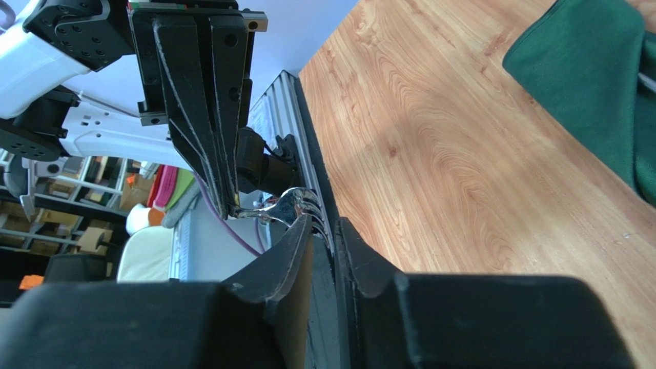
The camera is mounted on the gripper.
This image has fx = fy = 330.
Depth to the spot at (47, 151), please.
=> Maybe 41.5cm.
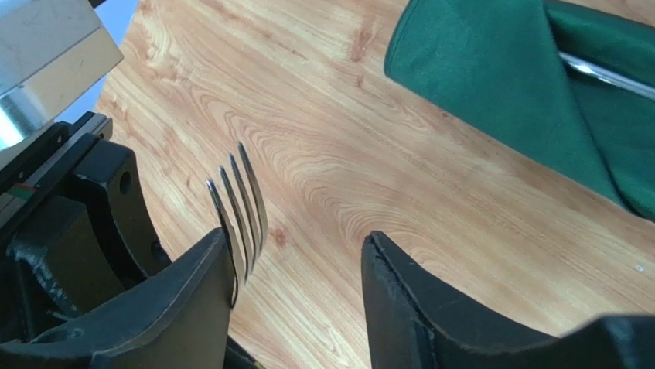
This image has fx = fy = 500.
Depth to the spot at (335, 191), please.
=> Maybe 38.9cm.
